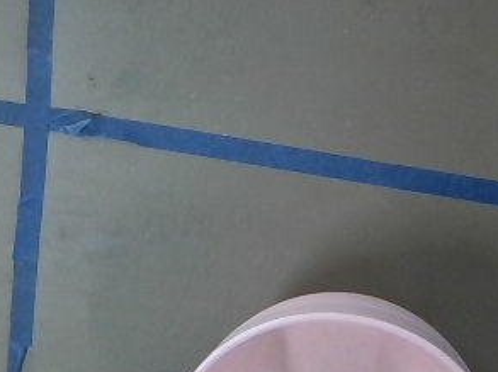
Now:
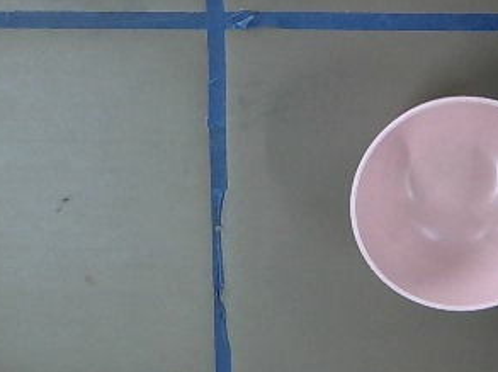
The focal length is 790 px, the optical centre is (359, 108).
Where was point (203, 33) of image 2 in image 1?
[17, 132]
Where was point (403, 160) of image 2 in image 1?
[277, 352]
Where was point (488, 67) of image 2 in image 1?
[417, 242]
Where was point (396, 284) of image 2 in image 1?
out of view
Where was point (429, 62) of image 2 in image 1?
[333, 221]
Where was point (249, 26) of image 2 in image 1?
[82, 132]
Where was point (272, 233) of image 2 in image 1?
out of view
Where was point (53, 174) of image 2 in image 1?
out of view
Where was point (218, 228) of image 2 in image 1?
out of view
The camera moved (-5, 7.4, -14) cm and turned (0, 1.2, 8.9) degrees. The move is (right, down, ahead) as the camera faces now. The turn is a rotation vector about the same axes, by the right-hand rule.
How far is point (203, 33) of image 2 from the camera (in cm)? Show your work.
Match in image 1: (17, 132)
Lens distortion: small
With the camera's turn undone = (17, 132) rotated by (0, -1.2, -8.9) degrees = (5, 187)
Disparity in x = 5 - 203 = -198 px
Pixels from centre = 5 - 359 = -354 px
Depth = (focal length * move right - pixels from centre * move ahead) / disparity = (790 * (-5) - (-354) * (-14)) / (-198) = (-3950 - 4956) / (-198) = -8906 / (-198) = 45.0 cm
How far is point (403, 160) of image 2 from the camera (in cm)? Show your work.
Match in image 1: (277, 352)
Lens distortion: small
With the camera's turn undone = (277, 352) rotated by (0, -1.2, -8.9) degrees = (299, 364)
Disparity in y = 364 - 160 = 204 px
Pixels from centre = 364 - 108 = 256 px
Depth = (focal length * move down - pixels from centre * move ahead) / disparity = (790 * 7.4 - 256 * (-14)) / 204 = (5846 - (-3584)) / 204 = 9430 / 204 = 46.2 cm
